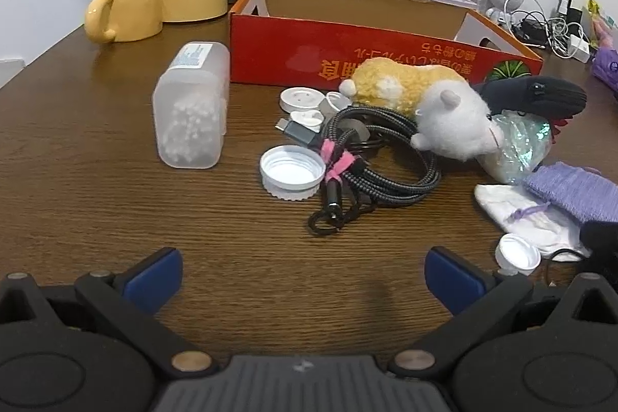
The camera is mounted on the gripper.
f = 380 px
Measuring in pixels up from the bottom edge of the photo, is the small white plastic bottle cap near (291, 171) at a greater height than the purple cloth pouch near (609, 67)?

no

First claim: the plush hamster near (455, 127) is not nearer the camera than the purple cloth pouch. Second claim: the purple cloth pouch is not nearer the camera than the plush hamster. Which is mistaken, the first claim or the second claim?

the first claim

Suppose the robot spins its wrist half a turn around the camera's viewing axis. Would the purple cloth pouch then appear left or right of the small white plastic bottle cap near (291, 171)?

left

From the viewpoint of someone facing the lens, which side is the purple cloth pouch on when compared to the small white plastic bottle cap near (291, 171), left or right?

left

A rangefinder aimed at the plush hamster accidentally measured the purple cloth pouch instead. Is the resulting reading for the plush hamster too low or too high?

too high

After turning the picture upside down, would the purple cloth pouch end up nearer the top edge than the small white plastic bottle cap near (291, 171)?

no

